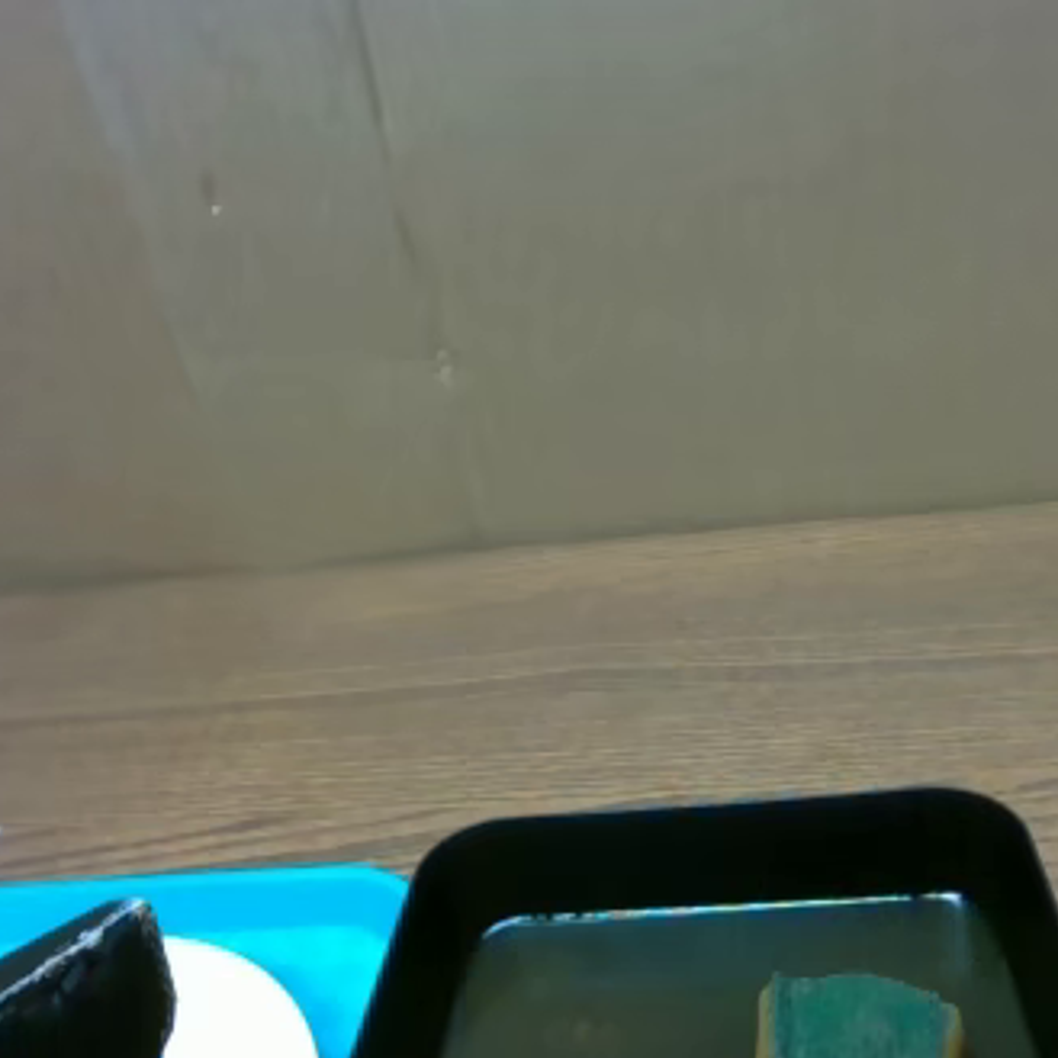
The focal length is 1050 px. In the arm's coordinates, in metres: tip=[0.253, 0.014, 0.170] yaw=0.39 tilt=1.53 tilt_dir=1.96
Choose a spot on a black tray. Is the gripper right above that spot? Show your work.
Black tray: at (596, 934)
Going straight down, the gripper lands: below the image
Gap right in the image ≈ -0.045 m
Gap up in the image ≈ 0.184 m
Image right, in the arm's axes = (cos(yaw), sin(yaw)) = (cos(0.39), sin(0.39)) = (0.925, 0.380)
Image up, in the arm's axes = (-sin(yaw), cos(yaw)) = (-0.380, 0.925)
Move = gap right * image right + gap up * image up = -0.045 * (0.925, 0.380) + 0.184 * (-0.380, 0.925) = (-0.112, 0.153) m
New position = tip + move = (0.253, 0.014) + (-0.112, 0.153) = (0.141, 0.167) m
Distance to move = sqrt((-0.112)^2 + 0.153^2) = 0.190 m
Lined up (within 0.02 m)? 0.190 >= 0.02, so no
